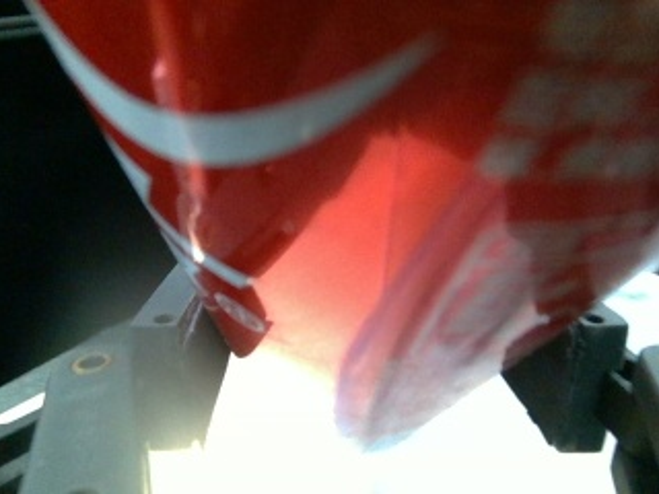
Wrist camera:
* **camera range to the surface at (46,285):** 1.329 m.
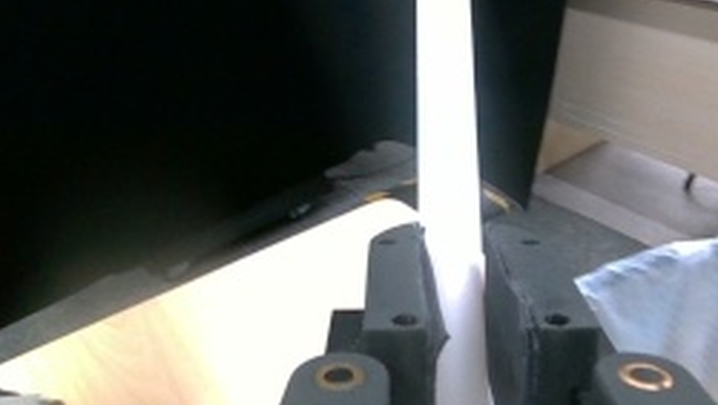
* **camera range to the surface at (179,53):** 1.455 m.
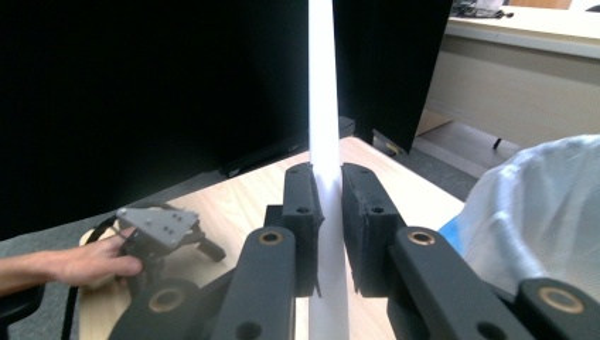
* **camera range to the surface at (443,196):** 0.570 m.
